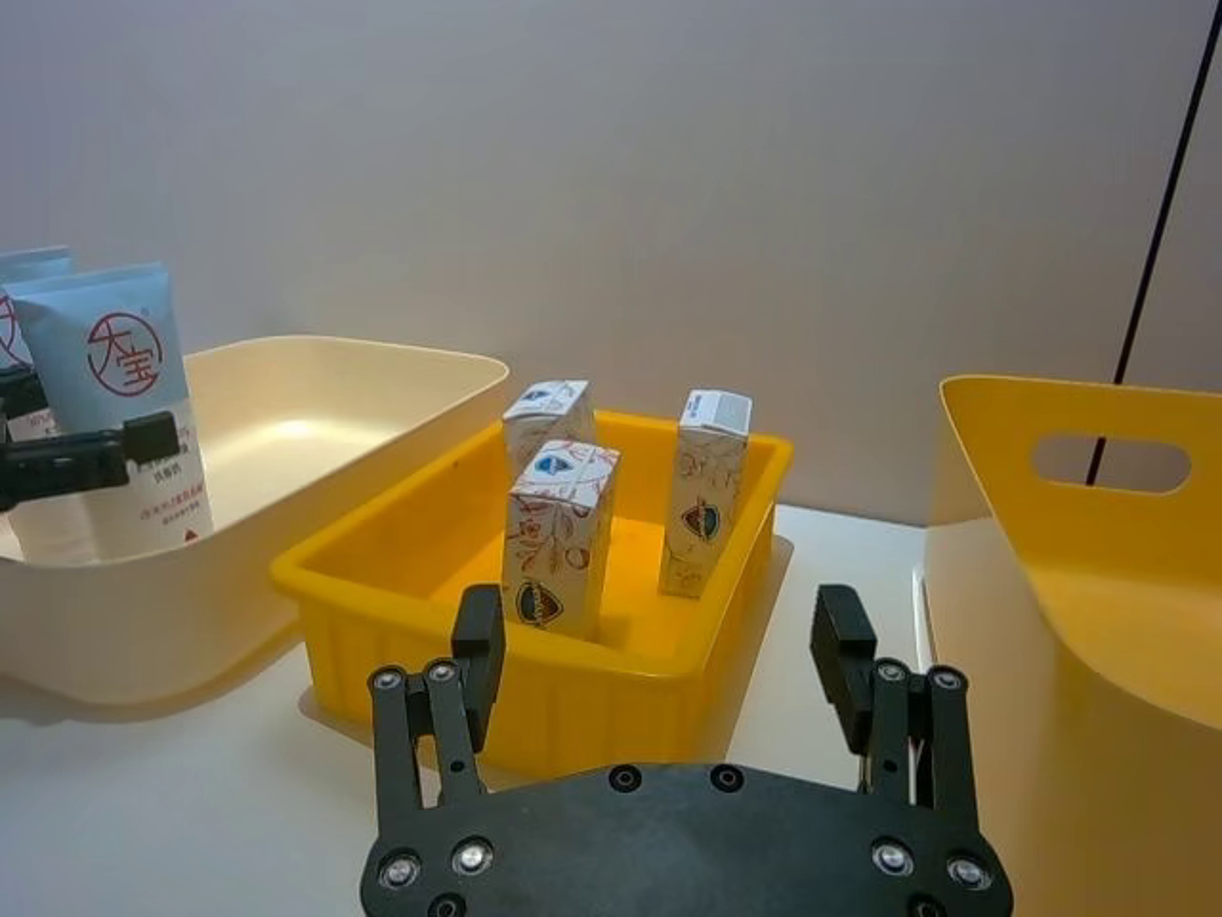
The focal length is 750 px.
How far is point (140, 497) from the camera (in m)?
0.35
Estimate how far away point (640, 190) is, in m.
0.49
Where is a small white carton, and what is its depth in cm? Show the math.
Pixel: (711, 453)
Edges: (691, 597), (718, 392)
Apparent size = √((718 − 691)² + (597 − 392)²) = 207 px
Actual size ≈ 11.1 cm
Distance from the camera = focal length × actual size / apparent size = 750 × 11.1 / 207 = 40.2 cm
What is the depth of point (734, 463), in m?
0.37
